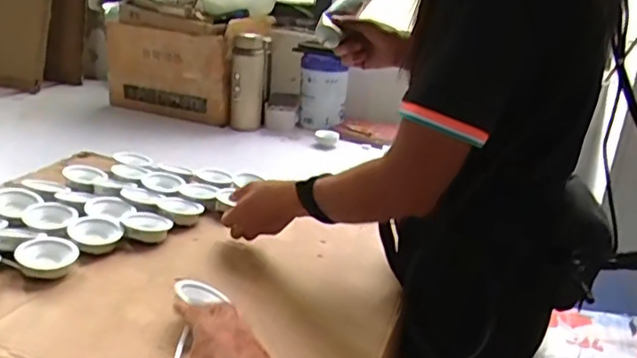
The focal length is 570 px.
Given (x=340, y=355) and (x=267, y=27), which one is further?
(x=267, y=27)

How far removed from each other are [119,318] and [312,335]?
0.23 m

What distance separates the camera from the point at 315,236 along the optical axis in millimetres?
921

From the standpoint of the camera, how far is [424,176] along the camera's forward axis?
61.7cm

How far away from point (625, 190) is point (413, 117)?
982 mm

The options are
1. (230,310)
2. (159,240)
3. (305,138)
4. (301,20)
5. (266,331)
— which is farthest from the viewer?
(301,20)

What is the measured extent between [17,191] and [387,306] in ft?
2.00

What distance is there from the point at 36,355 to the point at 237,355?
0.880 ft

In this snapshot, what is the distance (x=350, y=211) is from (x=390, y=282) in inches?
5.60

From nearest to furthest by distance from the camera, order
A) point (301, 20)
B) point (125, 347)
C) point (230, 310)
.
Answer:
point (230, 310) < point (125, 347) < point (301, 20)

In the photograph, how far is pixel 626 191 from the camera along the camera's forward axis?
1.31m

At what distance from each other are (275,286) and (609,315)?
2.385 feet

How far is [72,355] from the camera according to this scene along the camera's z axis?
1.996ft

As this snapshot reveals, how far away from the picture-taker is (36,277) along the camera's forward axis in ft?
2.45

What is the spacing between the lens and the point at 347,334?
2.259 feet

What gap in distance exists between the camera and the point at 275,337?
2.252 ft

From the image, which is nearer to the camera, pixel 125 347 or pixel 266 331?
pixel 125 347

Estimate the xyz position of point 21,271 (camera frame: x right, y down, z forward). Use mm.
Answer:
(-384, 119, 746)

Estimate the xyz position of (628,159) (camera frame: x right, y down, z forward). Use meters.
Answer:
(0.684, -0.042, 1.243)

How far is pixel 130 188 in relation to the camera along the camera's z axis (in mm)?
1003

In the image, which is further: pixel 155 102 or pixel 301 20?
pixel 301 20

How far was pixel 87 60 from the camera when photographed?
1940mm

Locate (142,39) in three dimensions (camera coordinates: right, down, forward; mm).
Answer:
(-477, -379, 1554)
